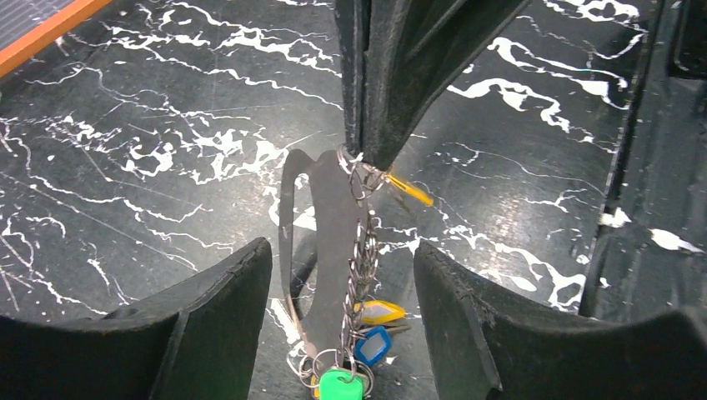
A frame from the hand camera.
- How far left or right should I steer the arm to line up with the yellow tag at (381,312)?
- right: 24 millimeters
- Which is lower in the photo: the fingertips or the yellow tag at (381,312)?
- the yellow tag at (381,312)
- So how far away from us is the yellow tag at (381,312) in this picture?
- roughly 230 millimeters
